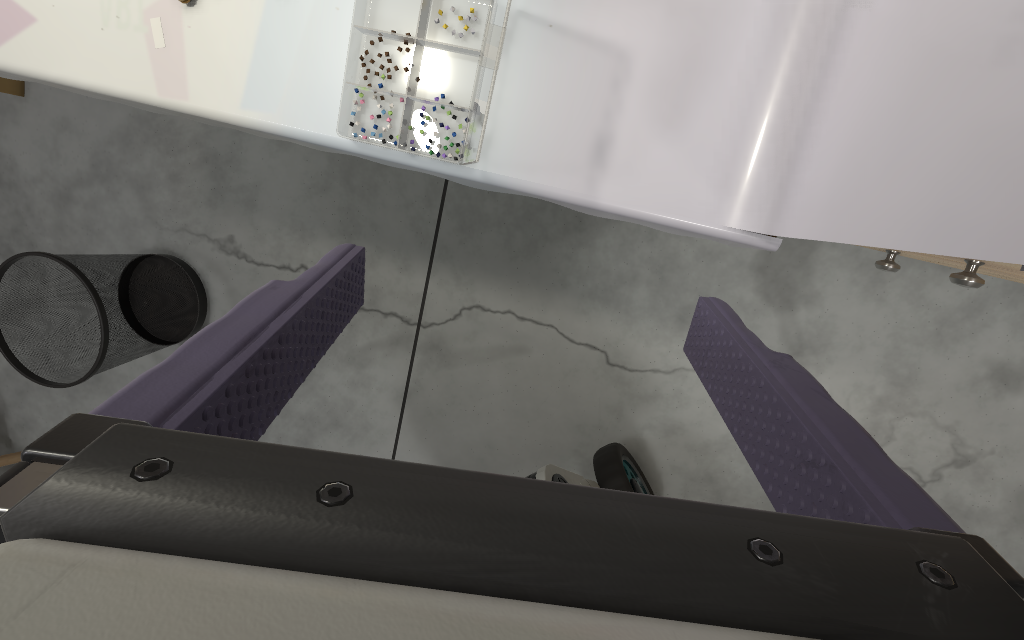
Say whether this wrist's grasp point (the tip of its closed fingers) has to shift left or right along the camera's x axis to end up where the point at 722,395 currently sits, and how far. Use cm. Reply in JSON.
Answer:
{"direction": "right", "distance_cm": 6.2}

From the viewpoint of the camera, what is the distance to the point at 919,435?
3.369 feet

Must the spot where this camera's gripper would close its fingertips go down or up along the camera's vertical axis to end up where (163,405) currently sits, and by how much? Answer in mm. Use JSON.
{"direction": "down", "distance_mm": 24}

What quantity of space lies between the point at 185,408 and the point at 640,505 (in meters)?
0.084

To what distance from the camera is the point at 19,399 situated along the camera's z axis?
140.6cm

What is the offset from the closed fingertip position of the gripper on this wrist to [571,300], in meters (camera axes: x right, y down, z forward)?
(0.117, -0.032, 0.888)

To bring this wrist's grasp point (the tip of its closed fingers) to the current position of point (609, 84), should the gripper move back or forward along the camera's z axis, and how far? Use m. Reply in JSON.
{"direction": "forward", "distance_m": 0.114}

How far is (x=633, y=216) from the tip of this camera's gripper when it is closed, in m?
0.159

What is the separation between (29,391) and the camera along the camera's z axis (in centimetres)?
139.5

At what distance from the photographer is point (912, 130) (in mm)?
178

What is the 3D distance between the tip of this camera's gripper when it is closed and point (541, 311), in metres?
0.906

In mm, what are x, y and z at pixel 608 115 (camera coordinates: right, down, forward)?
(59, -126, 325)

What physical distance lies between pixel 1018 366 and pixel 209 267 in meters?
1.668

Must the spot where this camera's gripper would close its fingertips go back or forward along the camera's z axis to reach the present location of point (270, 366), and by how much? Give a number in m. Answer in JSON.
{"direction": "back", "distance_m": 0.080}

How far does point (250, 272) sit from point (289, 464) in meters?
1.281

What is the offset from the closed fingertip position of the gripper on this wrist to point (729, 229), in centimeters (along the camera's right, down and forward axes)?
(12.7, -4.8, 11.8)

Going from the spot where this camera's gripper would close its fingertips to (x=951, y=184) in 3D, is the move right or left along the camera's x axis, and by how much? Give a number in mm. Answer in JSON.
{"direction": "right", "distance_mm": 119}

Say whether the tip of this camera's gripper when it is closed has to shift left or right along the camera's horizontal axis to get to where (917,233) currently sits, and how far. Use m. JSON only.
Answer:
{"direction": "right", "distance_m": 0.117}

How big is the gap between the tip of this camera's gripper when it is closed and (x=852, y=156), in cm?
14.7

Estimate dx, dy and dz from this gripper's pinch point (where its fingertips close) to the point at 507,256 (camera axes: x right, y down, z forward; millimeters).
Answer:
(-16, -124, 895)
